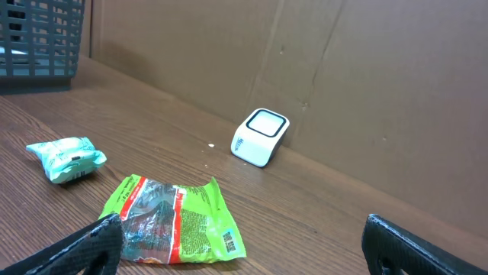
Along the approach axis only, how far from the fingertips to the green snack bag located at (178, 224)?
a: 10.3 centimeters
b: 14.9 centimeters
b: 14.9 centimeters
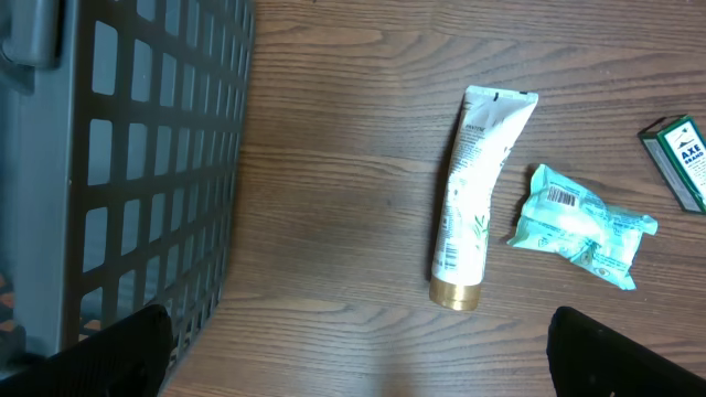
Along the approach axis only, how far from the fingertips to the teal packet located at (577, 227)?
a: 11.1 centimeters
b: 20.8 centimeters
b: 20.8 centimeters
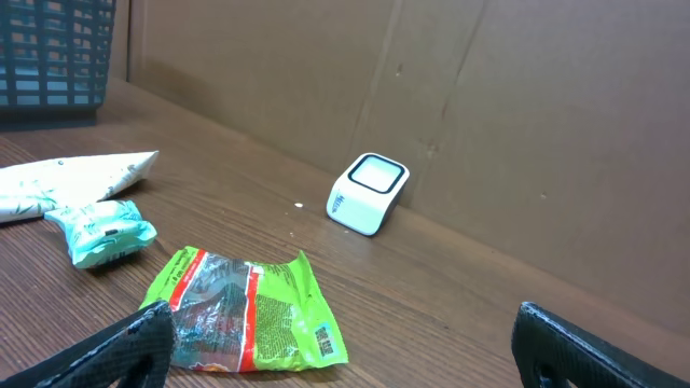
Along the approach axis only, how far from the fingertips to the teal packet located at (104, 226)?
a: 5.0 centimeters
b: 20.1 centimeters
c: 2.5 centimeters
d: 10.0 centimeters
b: 20.1 centimeters
